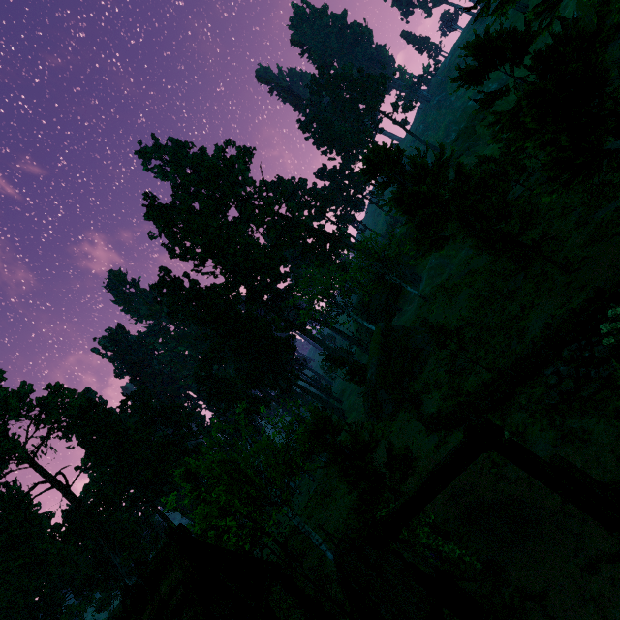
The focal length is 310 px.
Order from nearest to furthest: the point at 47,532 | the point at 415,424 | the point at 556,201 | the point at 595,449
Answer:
1. the point at 595,449
2. the point at 415,424
3. the point at 556,201
4. the point at 47,532

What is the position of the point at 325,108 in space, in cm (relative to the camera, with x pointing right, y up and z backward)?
(346, 4659, -7150)

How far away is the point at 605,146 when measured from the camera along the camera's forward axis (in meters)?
21.9

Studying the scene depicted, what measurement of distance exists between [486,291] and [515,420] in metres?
15.4

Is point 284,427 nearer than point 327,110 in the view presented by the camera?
Yes

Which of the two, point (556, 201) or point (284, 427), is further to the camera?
point (556, 201)

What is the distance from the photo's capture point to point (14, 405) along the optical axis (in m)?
35.2

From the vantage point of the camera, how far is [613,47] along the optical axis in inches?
1183

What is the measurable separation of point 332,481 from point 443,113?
8628cm

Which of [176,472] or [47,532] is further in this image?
[47,532]

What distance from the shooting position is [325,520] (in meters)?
24.2

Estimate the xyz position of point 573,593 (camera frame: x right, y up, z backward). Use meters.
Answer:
(5.37, -5.78, -6.32)

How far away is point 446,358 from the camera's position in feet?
76.9

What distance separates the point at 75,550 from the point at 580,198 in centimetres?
6773

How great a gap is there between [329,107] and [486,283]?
64.6 metres

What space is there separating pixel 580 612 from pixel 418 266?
54.0m

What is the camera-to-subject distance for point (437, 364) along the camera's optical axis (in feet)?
79.8

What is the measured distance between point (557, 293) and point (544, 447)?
27.3 feet

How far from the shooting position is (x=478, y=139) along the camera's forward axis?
56.2 meters

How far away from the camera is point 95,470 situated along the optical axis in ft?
130

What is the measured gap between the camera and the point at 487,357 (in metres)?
17.2

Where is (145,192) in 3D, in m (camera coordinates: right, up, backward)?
(-24.65, 17.67, -46.53)

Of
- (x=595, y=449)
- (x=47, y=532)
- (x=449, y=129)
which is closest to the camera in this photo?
(x=595, y=449)
